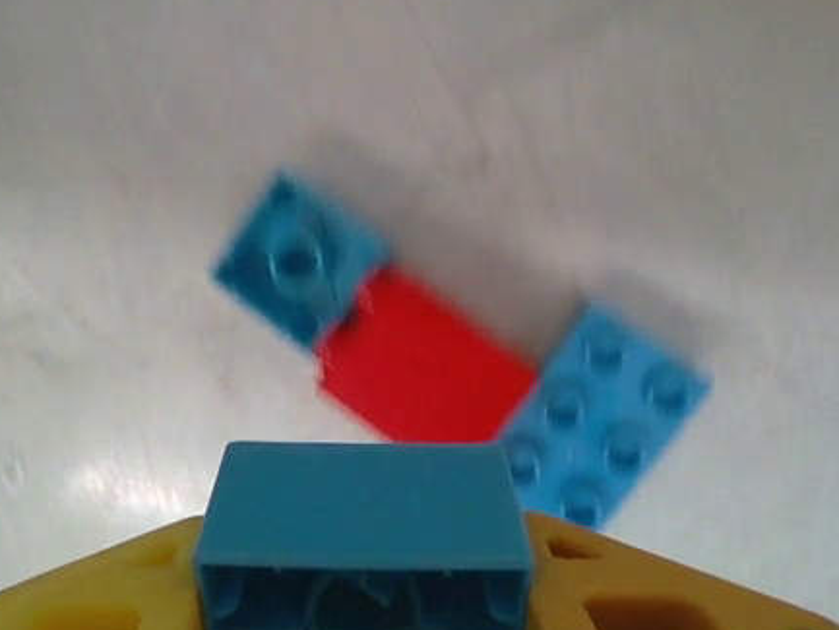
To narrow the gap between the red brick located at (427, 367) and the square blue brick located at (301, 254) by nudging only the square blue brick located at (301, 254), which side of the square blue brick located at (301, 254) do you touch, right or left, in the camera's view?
left
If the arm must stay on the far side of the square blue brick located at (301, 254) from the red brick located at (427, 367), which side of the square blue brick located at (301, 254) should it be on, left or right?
left
